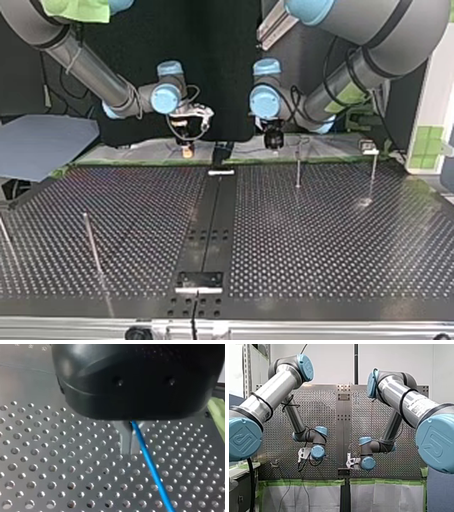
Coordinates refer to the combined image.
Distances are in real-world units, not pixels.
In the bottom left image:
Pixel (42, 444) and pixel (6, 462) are forty-four millimetres apart.
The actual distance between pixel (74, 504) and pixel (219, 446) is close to two hundred forty-three millimetres.
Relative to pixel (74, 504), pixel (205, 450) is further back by one hundred eight millimetres.
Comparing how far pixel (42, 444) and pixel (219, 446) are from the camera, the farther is pixel (219, 446).
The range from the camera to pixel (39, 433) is two hundred seventy-five millimetres.
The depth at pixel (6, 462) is two hundred forty-one millimetres.
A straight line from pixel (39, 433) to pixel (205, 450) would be two hundred thirty-five millimetres long.
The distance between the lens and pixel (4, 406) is two hundred eighty-five millimetres.
